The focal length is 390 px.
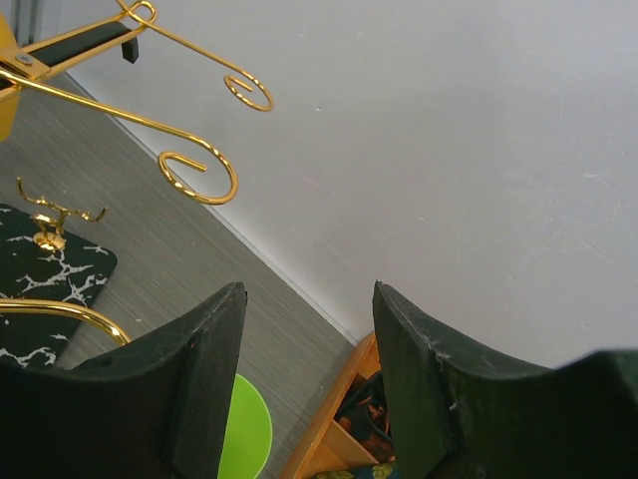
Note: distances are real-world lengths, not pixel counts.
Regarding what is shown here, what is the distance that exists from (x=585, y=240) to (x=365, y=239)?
26.0 centimetres

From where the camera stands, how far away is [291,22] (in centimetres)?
47.4

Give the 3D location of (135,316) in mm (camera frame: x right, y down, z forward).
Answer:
(-205, 83, 447)

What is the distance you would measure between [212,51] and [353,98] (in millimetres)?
213

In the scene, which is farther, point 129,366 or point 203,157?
point 203,157

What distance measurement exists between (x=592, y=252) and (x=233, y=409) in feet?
1.36

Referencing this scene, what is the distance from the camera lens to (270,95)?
20.45 inches

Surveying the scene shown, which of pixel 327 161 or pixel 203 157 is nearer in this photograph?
pixel 327 161

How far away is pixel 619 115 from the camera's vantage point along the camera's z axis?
37.4cm

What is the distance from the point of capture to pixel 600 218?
0.42 m

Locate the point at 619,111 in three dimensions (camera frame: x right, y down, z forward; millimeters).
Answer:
(295, -128, 373)

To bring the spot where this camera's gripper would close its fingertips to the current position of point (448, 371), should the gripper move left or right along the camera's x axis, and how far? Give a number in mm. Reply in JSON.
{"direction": "right", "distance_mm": 25}

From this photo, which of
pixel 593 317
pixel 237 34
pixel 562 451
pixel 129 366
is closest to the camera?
pixel 562 451

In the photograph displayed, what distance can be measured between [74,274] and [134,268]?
0.243 ft

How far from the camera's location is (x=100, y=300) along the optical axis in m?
0.44

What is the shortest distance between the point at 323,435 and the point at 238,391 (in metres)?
0.22

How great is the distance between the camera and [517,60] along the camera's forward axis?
39.2 centimetres

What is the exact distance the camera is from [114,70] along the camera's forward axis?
62.3 centimetres

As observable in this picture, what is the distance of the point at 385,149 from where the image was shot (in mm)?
487

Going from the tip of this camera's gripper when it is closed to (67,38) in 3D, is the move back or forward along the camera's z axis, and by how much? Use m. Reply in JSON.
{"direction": "forward", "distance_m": 0.101}

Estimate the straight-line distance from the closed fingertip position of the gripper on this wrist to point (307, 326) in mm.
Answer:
442

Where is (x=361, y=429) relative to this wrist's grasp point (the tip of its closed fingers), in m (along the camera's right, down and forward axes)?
(0.056, 0.191, 0.290)

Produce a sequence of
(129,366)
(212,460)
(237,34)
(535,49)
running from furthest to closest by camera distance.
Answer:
(237,34) → (535,49) → (212,460) → (129,366)

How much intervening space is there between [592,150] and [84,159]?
631 millimetres

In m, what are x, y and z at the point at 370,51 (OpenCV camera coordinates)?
(0.065, -0.222, 0.449)

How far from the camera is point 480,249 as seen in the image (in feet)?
1.60

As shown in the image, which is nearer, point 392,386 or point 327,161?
point 392,386
